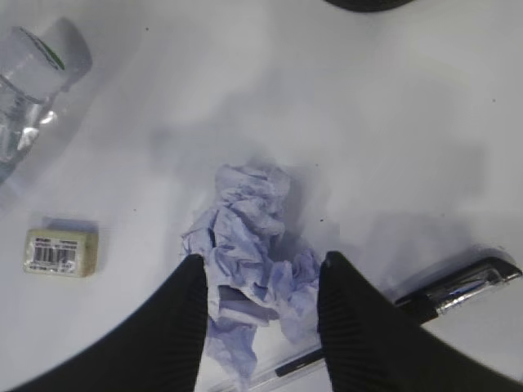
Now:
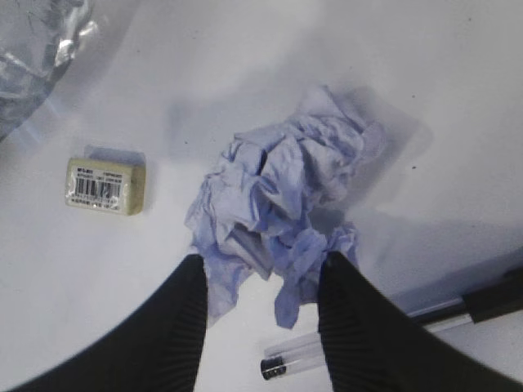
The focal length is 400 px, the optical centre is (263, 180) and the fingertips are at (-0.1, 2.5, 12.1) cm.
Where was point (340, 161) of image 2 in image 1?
[264, 203]
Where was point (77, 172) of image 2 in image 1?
[35, 242]
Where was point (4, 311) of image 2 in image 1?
out of view
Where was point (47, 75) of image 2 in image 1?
[11, 159]
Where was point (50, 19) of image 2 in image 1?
[14, 113]
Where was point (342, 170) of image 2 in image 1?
[270, 209]
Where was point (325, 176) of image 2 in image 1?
[261, 220]
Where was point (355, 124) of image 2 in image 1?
[259, 177]
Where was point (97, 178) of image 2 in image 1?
[54, 246]
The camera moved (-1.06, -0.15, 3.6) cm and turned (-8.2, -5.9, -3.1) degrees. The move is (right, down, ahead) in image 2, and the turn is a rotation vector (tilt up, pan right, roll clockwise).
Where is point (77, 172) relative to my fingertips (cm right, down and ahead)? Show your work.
Same point in image 1: (35, 242)
Lens distortion: small, but the parallax is too slight for a reliable depth
Depth ≈ 17.7 cm
Right of the camera = (x - centre x) × depth / focal length = (77 - 263) × 17.7 / 400 = -8.2 cm
Down from the camera = (y - centre y) × depth / focal length = (172 - 180) × 17.7 / 400 = -0.4 cm
From the fingertips = (right, down, depth) - fingertips = (-8.2, -0.4, 17.7) - (-0.1, 2.5, 12.1) = (-8.1, -2.9, 5.6) cm
If I closed now, would that point be between the fingertips? no
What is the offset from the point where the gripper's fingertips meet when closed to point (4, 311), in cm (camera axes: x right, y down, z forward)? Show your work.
Same point in image 1: out of view, so can't triangulate
Depth ≈ 21.0 cm
Right of the camera = (x - centre x) × depth / focal length = (4 - 263) × 21.0 / 400 = -13.6 cm
Down from the camera = (y - centre y) × depth / focal length = (311 - 180) × 21.0 / 400 = 6.9 cm
From the fingertips = (right, down, depth) - fingertips = (-13.6, 6.9, 21.0) - (-0.1, 2.5, 12.1) = (-13.5, 4.4, 8.9) cm
If I closed now, would that point be between the fingertips? no
